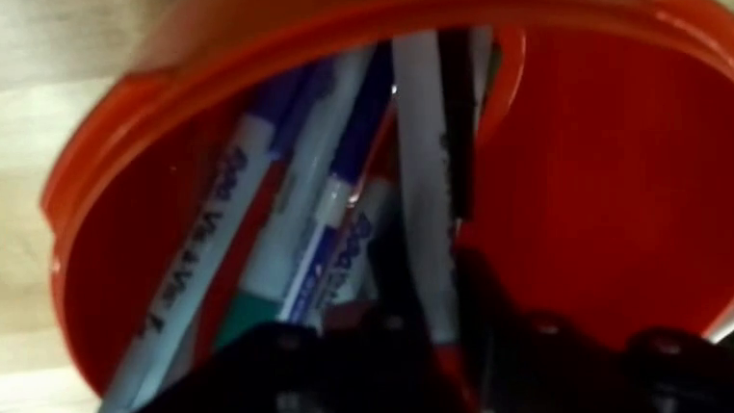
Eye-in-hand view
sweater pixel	Not in the image
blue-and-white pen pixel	(311, 269)
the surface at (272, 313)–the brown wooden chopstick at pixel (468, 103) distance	Not in the image
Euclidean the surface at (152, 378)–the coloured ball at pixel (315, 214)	Not in frame
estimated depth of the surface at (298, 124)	14.6 centimetres
